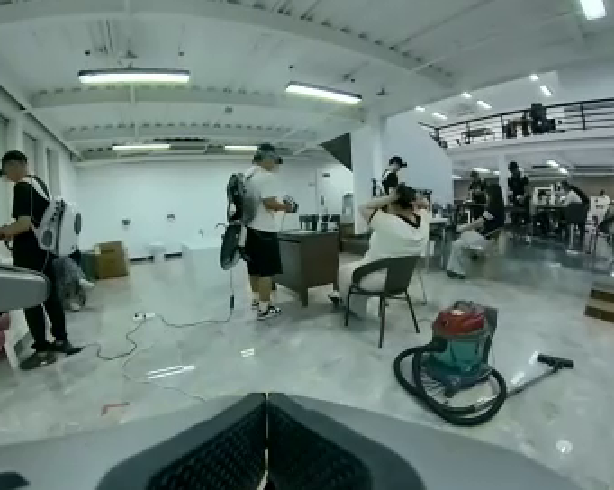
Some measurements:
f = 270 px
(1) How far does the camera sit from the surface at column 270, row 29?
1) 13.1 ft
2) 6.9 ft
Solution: 2
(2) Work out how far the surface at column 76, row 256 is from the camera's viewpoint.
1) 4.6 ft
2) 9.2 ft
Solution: 2
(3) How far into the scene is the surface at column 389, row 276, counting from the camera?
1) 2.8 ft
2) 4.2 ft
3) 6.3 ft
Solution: 3
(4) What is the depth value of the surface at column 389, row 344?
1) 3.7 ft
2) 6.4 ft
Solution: 2
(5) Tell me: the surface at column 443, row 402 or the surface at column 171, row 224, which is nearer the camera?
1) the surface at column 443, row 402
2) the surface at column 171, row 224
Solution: 1
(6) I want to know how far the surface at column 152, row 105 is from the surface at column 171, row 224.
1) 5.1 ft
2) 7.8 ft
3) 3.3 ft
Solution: 2
